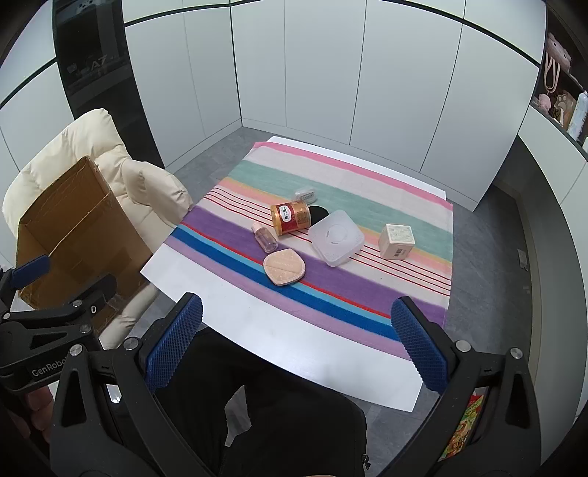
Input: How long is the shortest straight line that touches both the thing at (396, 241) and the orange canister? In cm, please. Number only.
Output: 13.2
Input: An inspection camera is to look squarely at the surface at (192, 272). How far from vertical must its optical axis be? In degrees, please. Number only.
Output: 0
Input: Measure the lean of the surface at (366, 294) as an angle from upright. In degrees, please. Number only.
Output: 89
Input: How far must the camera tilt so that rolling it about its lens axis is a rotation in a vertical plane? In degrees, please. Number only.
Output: 55
